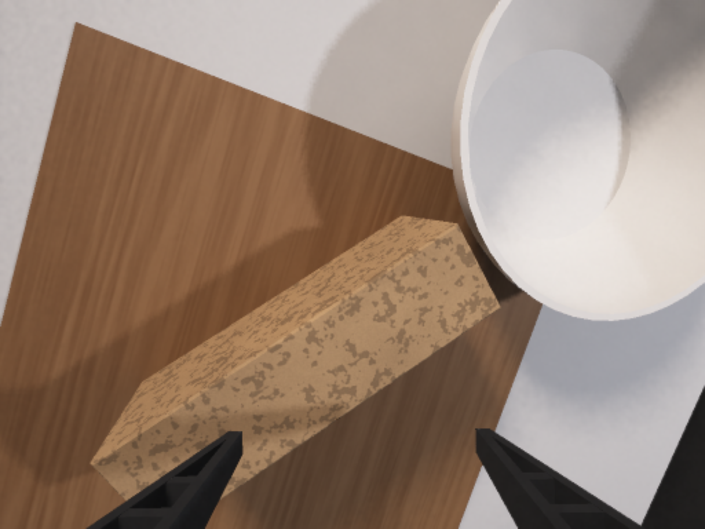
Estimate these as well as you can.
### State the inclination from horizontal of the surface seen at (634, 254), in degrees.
58°.

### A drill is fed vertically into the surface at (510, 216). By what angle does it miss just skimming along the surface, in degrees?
90°.

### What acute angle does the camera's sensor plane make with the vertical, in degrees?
74°.

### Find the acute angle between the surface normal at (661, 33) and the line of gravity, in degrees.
57°.

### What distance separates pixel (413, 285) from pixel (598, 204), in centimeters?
13 cm.

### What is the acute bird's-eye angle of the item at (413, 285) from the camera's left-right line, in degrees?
31°.

